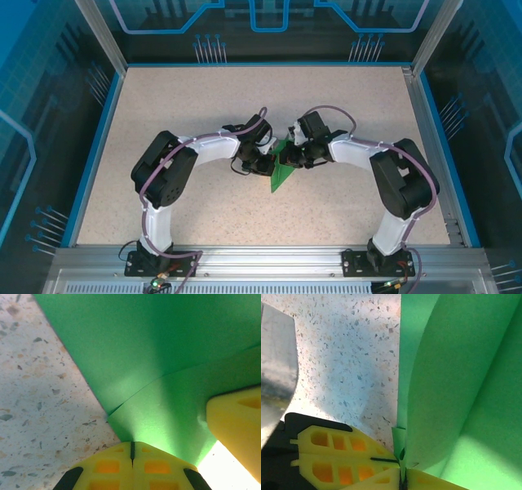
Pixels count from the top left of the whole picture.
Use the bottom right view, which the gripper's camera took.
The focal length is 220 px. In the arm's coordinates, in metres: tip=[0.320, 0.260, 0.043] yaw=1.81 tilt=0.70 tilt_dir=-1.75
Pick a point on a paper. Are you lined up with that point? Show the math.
Paper: at (485, 388)
Where the gripper would land if lowered straight down: (427, 462)
Offset right in the image ≈ 0.021 m
Offset up in the image ≈ 0.036 m
Image right, in the arm's axes = (cos(yaw), sin(yaw)) = (cos(1.81), sin(1.81)) = (-0.237, 0.972)
Image up, in the arm's axes = (-sin(yaw), cos(yaw)) = (-0.972, -0.237)
Move = offset right × image right + offset up × image up = 0.021 × (-0.237, 0.972) + 0.036 × (-0.972, -0.237) = (-0.040, 0.012) m
Goal = tip + move = (0.320, 0.260) + (-0.040, 0.012) = (0.280, 0.272) m
Distance to move = √((-0.040)² + 0.012²) = 0.042 m
Lined up (within 0.02 m)? 0.042 ≥ 0.02, so no
